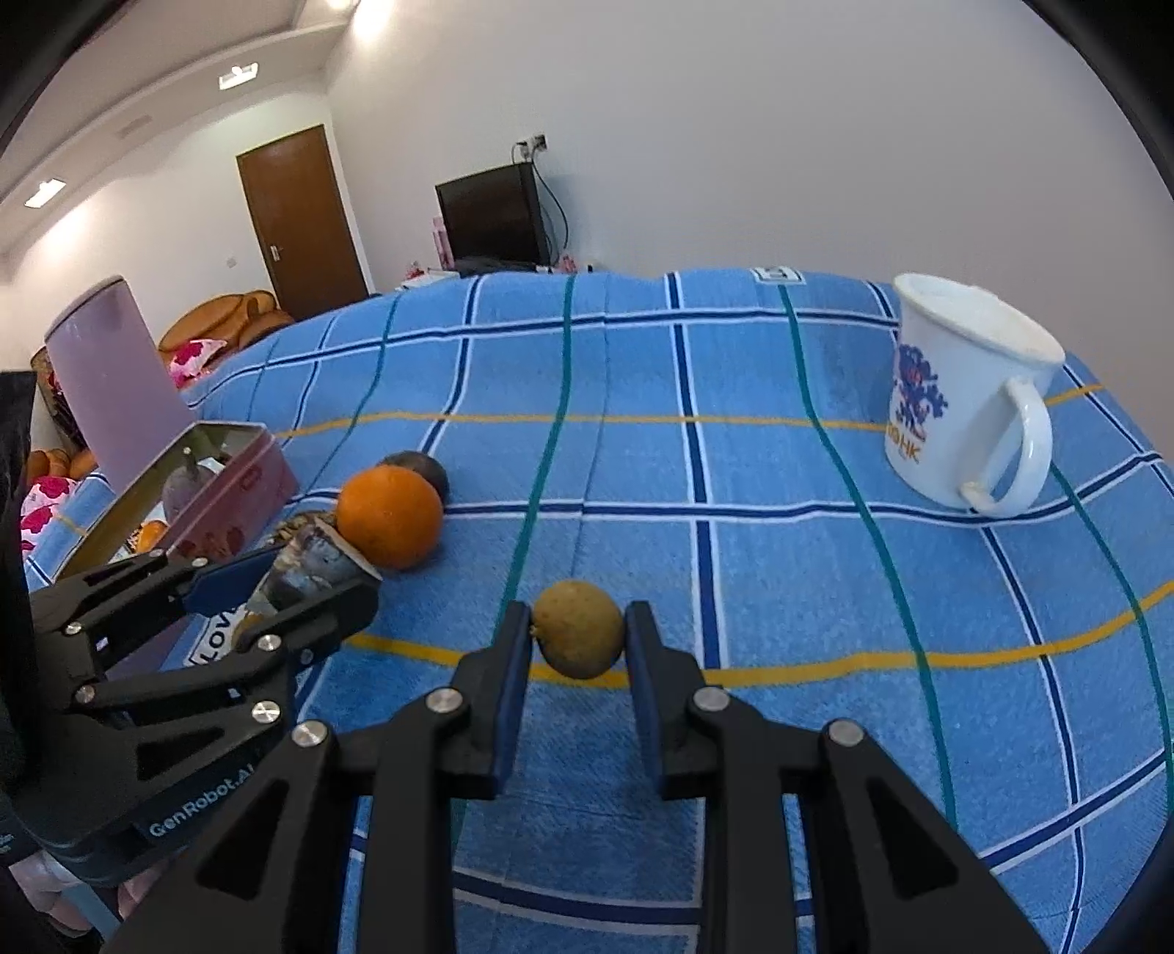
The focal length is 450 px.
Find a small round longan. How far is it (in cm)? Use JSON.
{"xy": [577, 638], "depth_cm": 10.8}
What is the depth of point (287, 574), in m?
0.130
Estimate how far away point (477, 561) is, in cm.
19.0
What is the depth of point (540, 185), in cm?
147.9
